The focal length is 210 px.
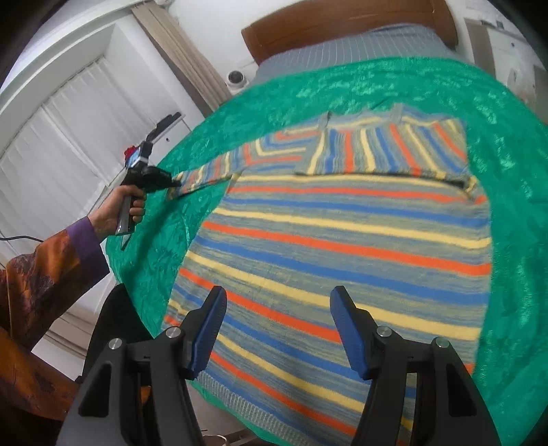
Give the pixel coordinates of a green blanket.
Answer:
(514, 205)

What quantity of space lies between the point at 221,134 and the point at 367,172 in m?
0.612

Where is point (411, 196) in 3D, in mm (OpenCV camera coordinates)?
(140, -39, 184)

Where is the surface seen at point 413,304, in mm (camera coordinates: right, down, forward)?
(104, 52, 128)

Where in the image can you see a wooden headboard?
(342, 24)

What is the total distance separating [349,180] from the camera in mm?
239

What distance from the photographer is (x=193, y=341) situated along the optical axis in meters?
0.069

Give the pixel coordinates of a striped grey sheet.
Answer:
(342, 47)

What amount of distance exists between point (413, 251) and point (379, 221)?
0.047 meters

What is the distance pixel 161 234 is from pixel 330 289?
0.385m

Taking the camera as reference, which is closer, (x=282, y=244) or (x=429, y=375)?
(x=429, y=375)

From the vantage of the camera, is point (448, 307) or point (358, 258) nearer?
point (448, 307)

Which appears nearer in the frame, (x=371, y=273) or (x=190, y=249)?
(x=371, y=273)

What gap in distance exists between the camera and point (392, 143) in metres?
0.246

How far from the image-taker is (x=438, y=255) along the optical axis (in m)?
0.137

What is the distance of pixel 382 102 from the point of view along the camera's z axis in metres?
0.355

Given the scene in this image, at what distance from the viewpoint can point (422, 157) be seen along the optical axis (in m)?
0.210

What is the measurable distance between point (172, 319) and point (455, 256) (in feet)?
1.082

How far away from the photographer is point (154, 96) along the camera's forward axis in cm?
174.3

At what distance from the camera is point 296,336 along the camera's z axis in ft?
0.529

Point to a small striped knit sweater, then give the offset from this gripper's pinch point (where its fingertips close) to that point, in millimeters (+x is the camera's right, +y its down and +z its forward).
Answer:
(342, 240), offset (61, -31, 63)
